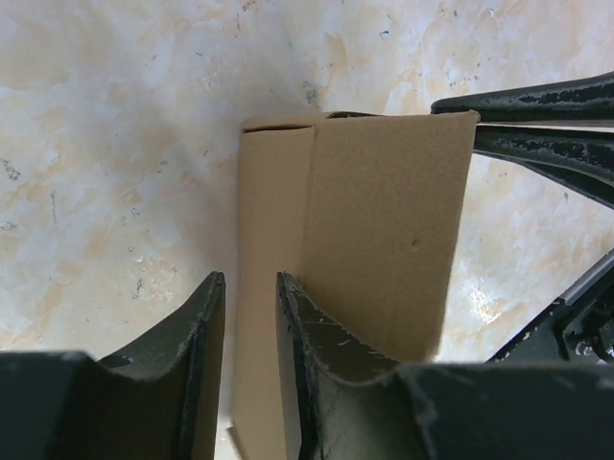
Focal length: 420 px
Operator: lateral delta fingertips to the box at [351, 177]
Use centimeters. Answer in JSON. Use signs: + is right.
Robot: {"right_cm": 3.1}
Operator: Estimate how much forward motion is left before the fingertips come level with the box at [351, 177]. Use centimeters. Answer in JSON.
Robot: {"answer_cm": 1.3}
